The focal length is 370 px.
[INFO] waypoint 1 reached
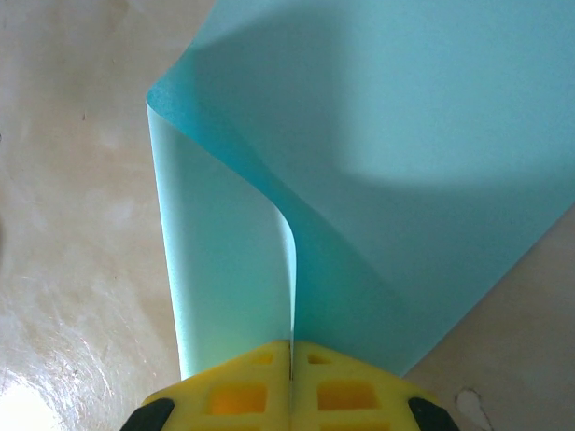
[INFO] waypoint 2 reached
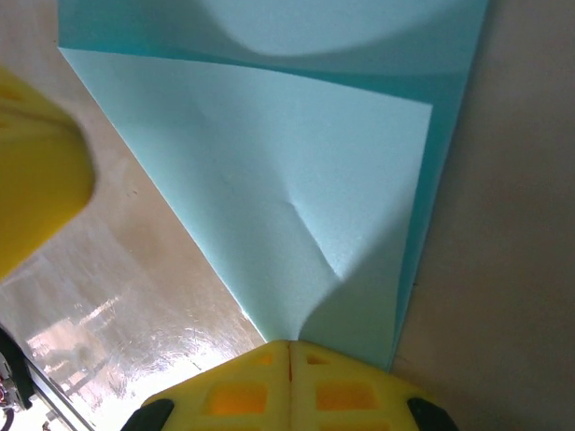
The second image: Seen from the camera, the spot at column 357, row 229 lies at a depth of 2.7 inches.
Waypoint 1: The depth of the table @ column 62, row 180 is 5.0 inches.
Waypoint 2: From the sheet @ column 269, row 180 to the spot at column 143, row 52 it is 1.8 inches.
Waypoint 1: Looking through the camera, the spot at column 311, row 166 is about 3.6 inches away.
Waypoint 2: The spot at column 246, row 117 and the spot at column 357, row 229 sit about 1.3 inches from each other.
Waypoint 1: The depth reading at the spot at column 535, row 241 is 2.9 inches.
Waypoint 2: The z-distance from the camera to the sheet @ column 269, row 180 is 3.1 inches.
